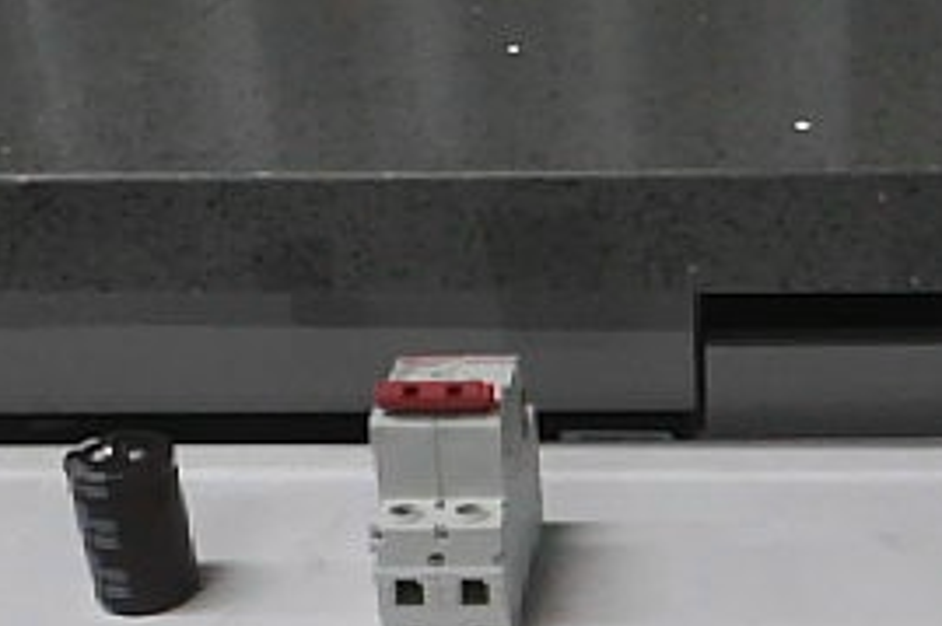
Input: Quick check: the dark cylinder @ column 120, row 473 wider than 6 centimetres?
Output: No.
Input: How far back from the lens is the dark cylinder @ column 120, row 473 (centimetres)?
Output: ~47.5 centimetres.
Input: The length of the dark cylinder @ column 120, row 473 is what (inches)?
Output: ~2.1 inches.
